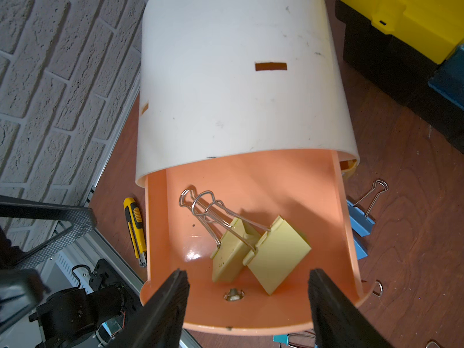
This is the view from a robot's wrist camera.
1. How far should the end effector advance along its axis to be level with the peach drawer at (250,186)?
About 9.9 cm along the axis.
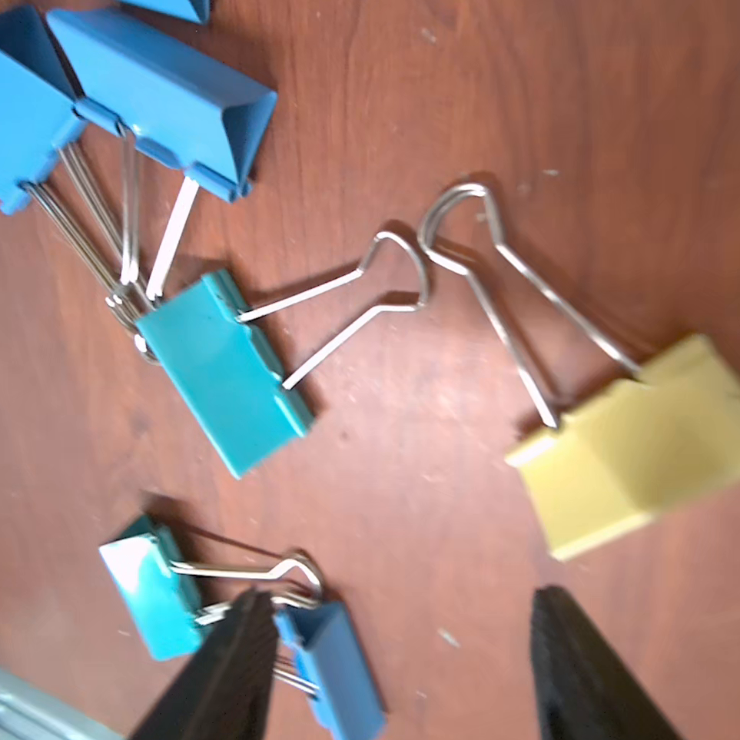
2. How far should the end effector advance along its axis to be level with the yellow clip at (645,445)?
About 2.7 cm along the axis.
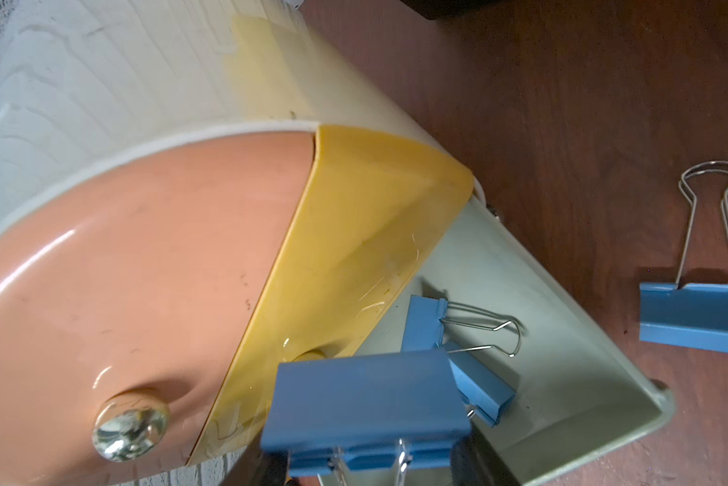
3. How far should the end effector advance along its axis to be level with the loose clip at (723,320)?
About 5.6 cm along the axis.
